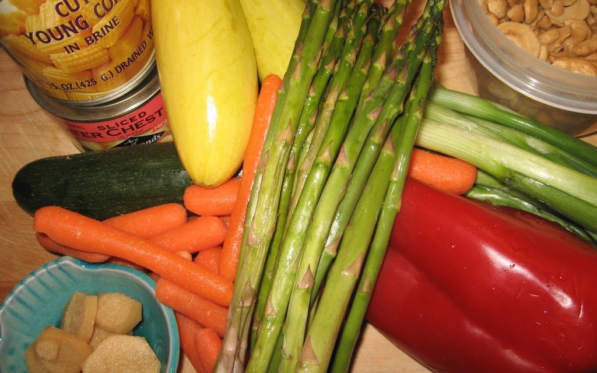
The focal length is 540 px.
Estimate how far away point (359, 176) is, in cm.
25.7
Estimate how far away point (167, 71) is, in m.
0.291
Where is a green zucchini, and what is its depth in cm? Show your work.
Pixel: (104, 181)
Endpoints: (13, 189), (188, 174)
Span in the image = sqrt((188 - 13)^2 + (189 - 174)^2) = 176 px
Actual span ≈ 10.8 cm
Depth = focal length * actual span / span in the image = 540 * 10.8 / 176 = 33.1 cm
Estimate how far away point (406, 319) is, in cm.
29.0
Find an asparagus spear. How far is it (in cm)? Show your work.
Pixel: (295, 240)
Endpoints: (253, 369), (375, 7)
Span in the image = sqrt((375 - 253)^2 + (369 - 7)^2) = 382 px
Actual span ≈ 17.4 cm
Depth = focal length * actual span / span in the image = 540 * 17.4 / 382 = 24.6 cm
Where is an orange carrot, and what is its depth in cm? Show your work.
Pixel: (249, 174)
Endpoints: (224, 276), (273, 74)
Span in the image = sqrt((273 - 224)^2 + (276 - 74)^2) = 208 px
Actual span ≈ 11.8 cm
Depth = focal length * actual span / span in the image = 540 * 11.8 / 208 = 30.6 cm
